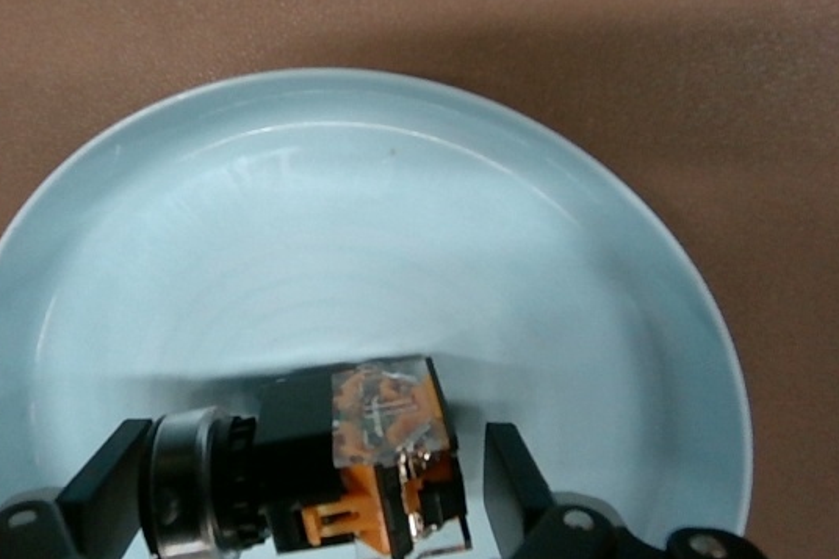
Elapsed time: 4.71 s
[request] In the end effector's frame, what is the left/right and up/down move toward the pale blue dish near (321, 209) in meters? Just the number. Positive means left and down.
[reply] -0.002, -0.069
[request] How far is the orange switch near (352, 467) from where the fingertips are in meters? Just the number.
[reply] 0.046
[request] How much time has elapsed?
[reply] 4.71 s
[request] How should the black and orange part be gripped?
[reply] Gently, avoiding the exposed metal contacts.
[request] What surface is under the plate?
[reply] A plain brown surface.
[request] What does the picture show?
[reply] A black and orange switch-like part with a round metallic end lies on a plate between two black gripper fingers.
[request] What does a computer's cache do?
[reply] It keeps frequently used data close at hand so it can be accessed faster.
